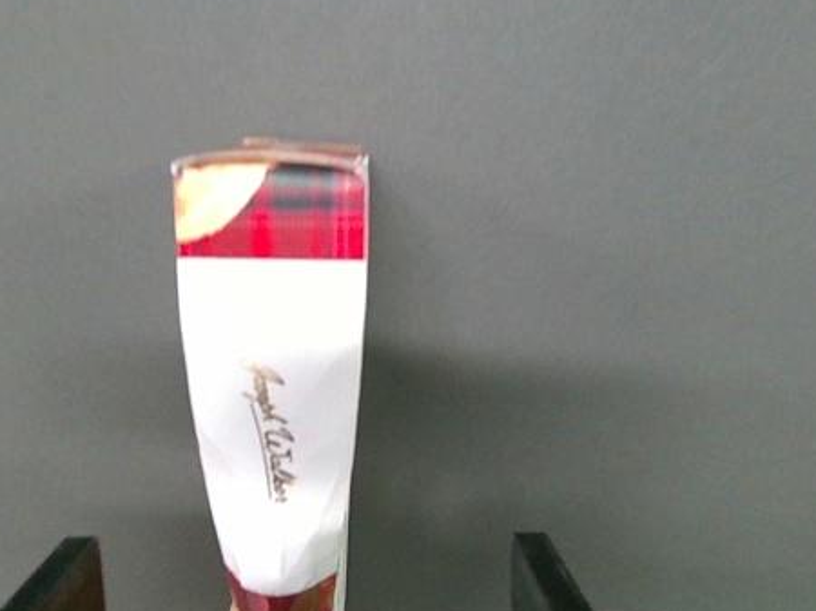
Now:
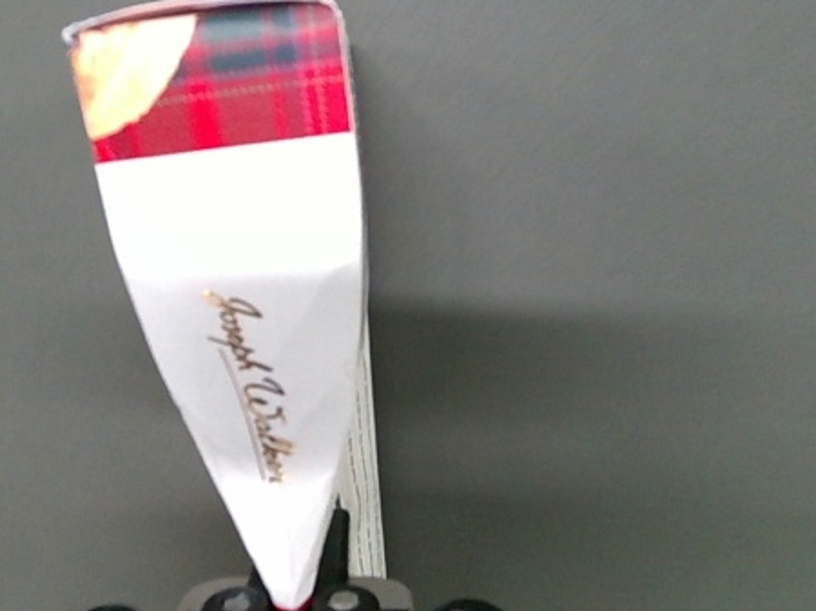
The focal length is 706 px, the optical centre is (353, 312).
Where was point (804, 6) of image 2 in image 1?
[764, 88]
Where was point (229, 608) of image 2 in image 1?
on the gripper
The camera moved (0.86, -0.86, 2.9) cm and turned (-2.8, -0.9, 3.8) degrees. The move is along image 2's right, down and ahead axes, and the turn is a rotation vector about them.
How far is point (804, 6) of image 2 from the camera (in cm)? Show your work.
In image 1: (764, 88)
Lens distortion: small
With the camera's turn undone = (764, 88) rotated by (2.8, 0.9, -3.8) degrees = (769, 19)
Shift in x = 769 - 804 = -35 px
Pixels from centre = 769 - 353 = 416 px
Depth = (focal length · move right - pixels from centre · move ahead) / shift = (706 · 0.86 - 416 · 2.9) / (-35) = (607.16 - 1206.4) / (-35) = -599.24 / (-35) = 17.1 cm
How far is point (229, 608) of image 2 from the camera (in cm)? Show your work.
In image 1: it moves with the camera, so can't triangulate
Depth ≈ 11.4 cm
